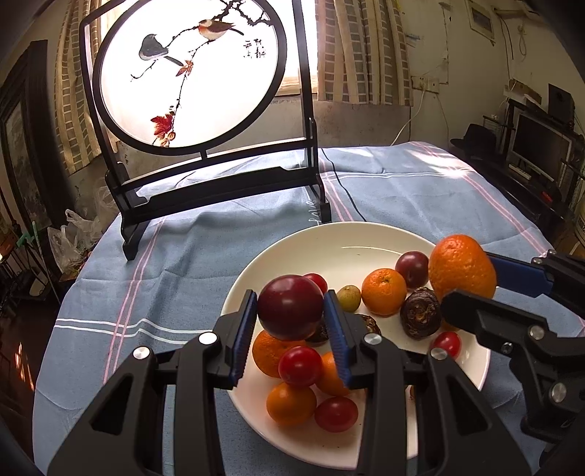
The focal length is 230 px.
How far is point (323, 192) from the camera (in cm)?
33.1
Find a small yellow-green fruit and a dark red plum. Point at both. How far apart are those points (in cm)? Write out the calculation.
Small yellow-green fruit: at (348, 298), depth ~ 19.6 cm
Dark red plum: at (290, 307), depth ~ 10.7 cm
Offset in the image plane ~ 5.8 cm
Depth offset = 19.6 - 10.7 = 8.9 cm
Distance = sqrt(offset in the image plane**2 + depth offset**2) = sqrt(5.8**2 + 8.9**2) = 10.6 cm
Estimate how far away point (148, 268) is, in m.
0.285
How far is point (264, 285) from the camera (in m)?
0.228
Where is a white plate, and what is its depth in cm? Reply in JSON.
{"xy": [329, 241], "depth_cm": 26.4}
